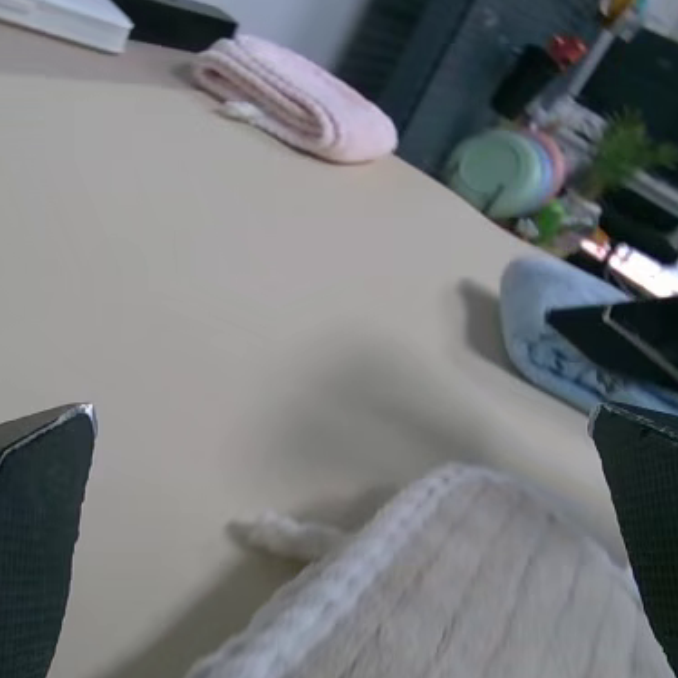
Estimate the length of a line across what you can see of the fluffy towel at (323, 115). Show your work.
True size ≈ 19.1 cm
Opposite edges: (202, 54), (391, 149)
Size in pixels = √((391 - 202)² + (149 - 54)²) = 212 px
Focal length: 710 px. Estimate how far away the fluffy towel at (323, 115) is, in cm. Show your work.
Distance from the camera = focal length × true size / size in pixels = 710 × 19.1 / 212 = 64.0 cm
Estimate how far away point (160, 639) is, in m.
0.17
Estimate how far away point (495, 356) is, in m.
0.42
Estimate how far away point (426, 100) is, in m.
1.07
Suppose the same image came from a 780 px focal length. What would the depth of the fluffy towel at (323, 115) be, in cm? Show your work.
Distance from the camera = focal length × true size / size in pixels = 780 × 19.1 / 212 = 70.3 cm
